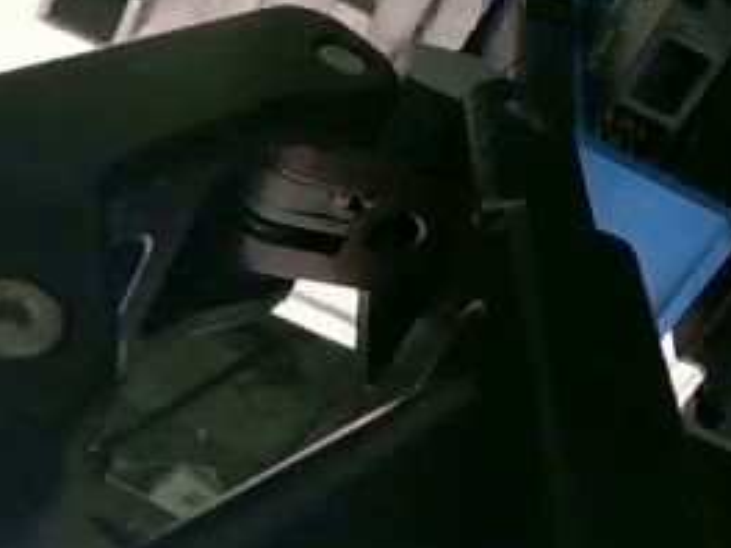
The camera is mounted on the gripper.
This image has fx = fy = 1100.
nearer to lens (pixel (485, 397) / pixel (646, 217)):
pixel (485, 397)
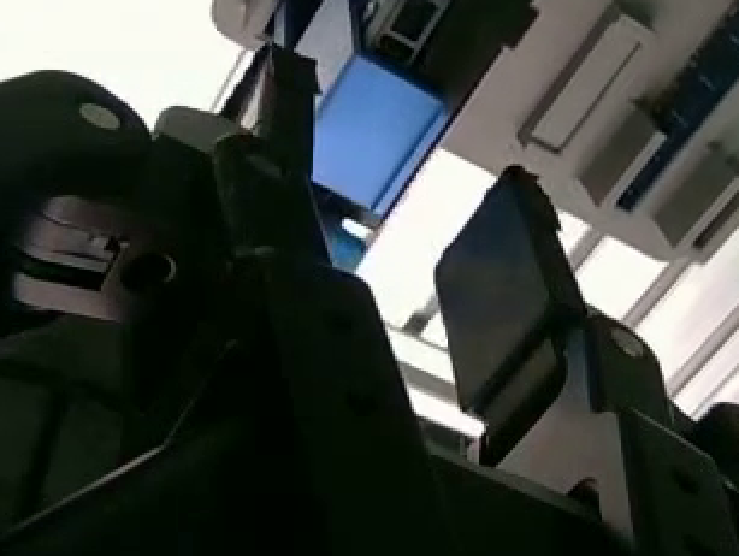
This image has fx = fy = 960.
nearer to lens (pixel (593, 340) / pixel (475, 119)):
pixel (593, 340)
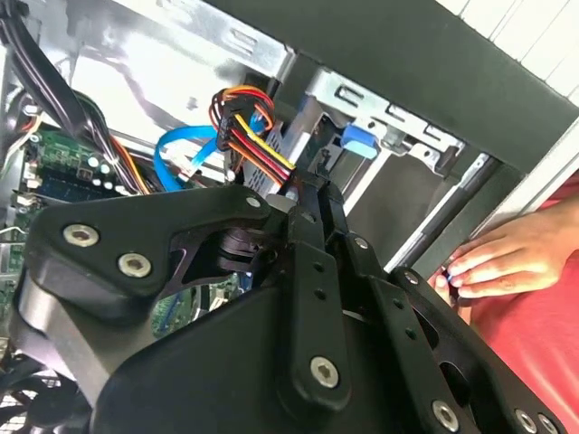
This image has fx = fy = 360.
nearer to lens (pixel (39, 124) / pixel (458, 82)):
pixel (458, 82)
